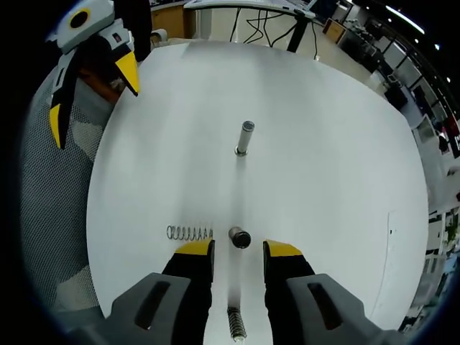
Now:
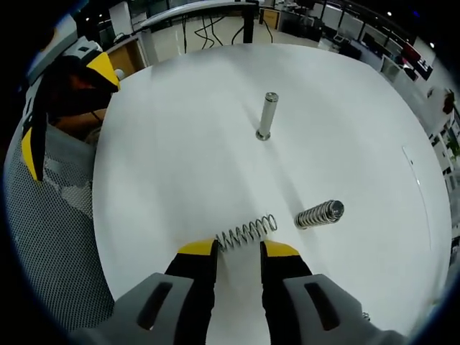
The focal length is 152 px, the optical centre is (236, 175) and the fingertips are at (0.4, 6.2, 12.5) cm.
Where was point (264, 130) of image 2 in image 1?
[241, 148]
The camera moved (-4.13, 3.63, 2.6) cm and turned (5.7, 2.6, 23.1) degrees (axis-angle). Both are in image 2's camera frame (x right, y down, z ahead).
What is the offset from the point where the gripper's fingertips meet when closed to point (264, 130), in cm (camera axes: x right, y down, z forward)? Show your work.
In image 1: (241, 148)
Lens distortion: small
Without the rotation = (241, 148) rotated by (-5.7, -2.6, -23.1) degrees = (226, 165)
Disparity in x = 226 - 264 = -38 px
Pixels from centre = 226 - 236 = -10 px
Depth = (focal length × move right - pixels from centre × move ahead) / disparity = (152 × (-4.13) - (-10) × 2.6) / (-38) = (-627.76 - (-26)) / (-38) = -601.76 / (-38) = 15.8 cm
Right of the camera ≈ 3.0 cm
Down from the camera ≈ -4.9 cm
Offset = (right, down, depth) - fingertips = (3.0, -4.9, 15.8) - (0.4, 6.2, 12.5) = (2.6, -11.1, 3.3) cm
Between the fingers? no
